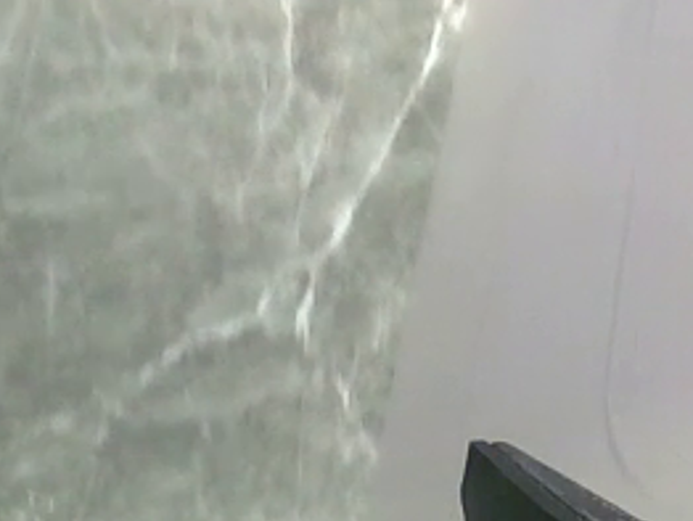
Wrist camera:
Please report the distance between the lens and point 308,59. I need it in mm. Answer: It's about 438 mm away.
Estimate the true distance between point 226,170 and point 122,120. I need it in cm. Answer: approx 4.5 cm
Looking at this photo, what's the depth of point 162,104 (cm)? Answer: About 40.8 cm.
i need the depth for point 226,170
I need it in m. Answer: Maybe 0.407 m.
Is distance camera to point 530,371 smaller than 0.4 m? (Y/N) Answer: Y
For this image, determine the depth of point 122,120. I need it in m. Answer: Around 0.400 m.
